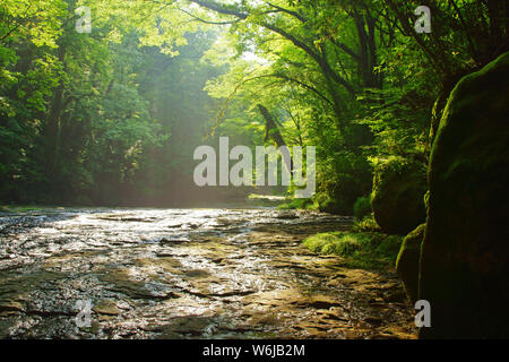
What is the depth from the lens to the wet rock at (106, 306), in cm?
270.4
